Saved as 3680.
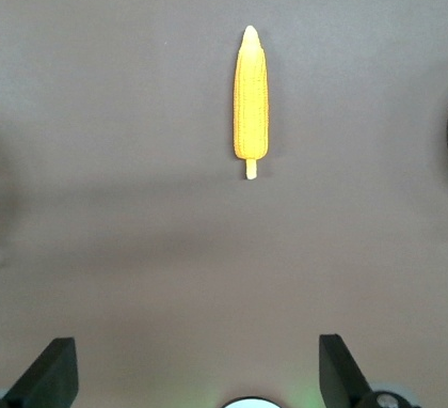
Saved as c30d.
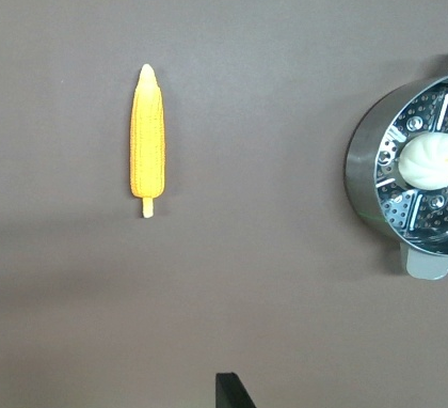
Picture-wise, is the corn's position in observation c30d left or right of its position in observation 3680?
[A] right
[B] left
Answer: [B]
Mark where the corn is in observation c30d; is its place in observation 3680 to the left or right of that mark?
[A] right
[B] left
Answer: [A]
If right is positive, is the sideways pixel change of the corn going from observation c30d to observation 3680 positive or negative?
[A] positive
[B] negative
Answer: [A]
